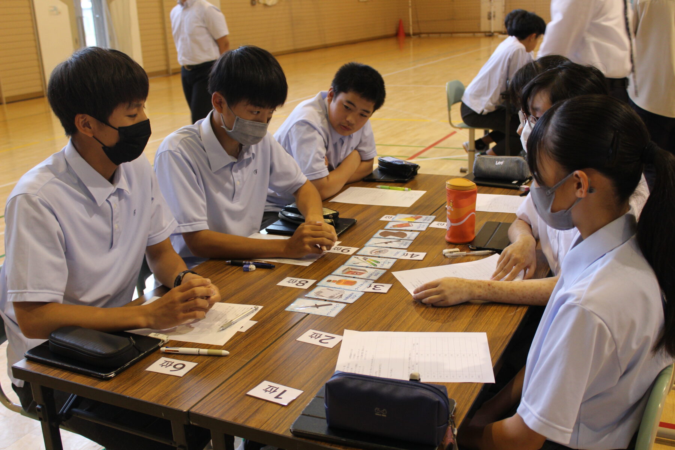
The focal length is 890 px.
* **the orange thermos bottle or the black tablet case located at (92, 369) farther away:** the orange thermos bottle
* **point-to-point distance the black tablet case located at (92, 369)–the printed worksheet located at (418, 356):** 0.59 meters
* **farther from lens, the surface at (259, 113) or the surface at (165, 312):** the surface at (259, 113)
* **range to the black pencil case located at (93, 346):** 1.60 meters
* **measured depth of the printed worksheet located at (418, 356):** 1.62 meters
